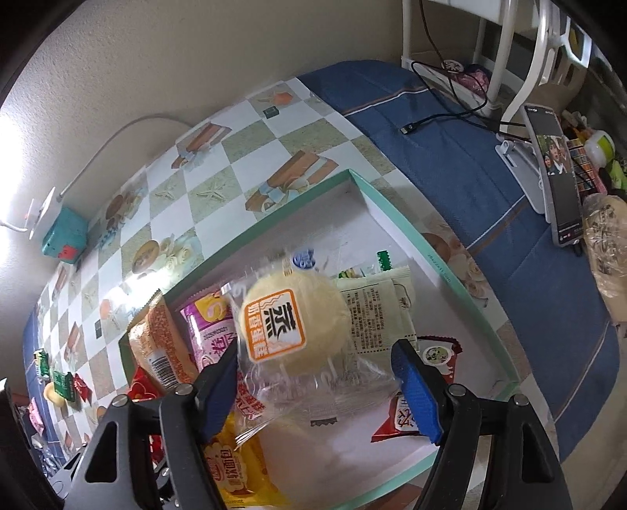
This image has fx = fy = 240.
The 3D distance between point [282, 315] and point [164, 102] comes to 15.5 inches.
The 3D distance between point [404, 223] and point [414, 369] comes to 4.9 inches.
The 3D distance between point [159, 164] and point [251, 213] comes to 8.8 inches.
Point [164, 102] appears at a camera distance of 9.6 inches.
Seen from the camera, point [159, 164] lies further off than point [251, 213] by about 2.3 inches.
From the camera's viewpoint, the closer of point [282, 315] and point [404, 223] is point [282, 315].
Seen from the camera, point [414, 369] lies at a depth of 3.2 inches.
